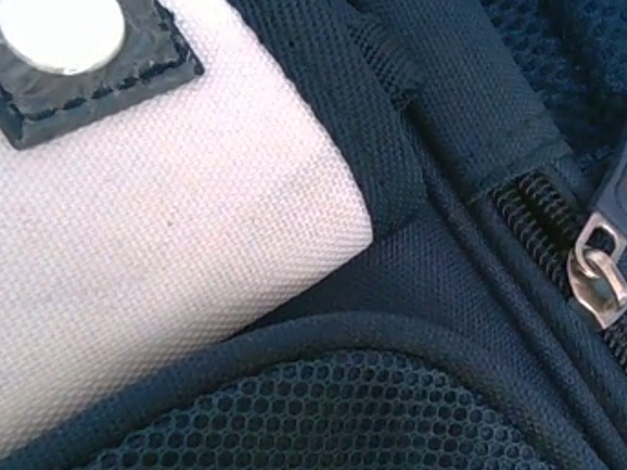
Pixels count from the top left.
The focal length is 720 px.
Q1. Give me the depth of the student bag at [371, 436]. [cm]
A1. 8.9

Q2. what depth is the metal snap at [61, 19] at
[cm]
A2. 9.1

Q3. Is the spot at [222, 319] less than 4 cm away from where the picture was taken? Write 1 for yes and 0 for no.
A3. 0

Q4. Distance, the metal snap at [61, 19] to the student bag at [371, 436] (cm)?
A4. 6.2

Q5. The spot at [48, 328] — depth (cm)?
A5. 8.5

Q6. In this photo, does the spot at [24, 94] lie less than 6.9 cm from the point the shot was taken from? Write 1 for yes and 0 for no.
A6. 0

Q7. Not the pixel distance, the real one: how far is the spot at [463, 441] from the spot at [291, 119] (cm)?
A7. 4.8

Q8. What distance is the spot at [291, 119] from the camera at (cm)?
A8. 9.7

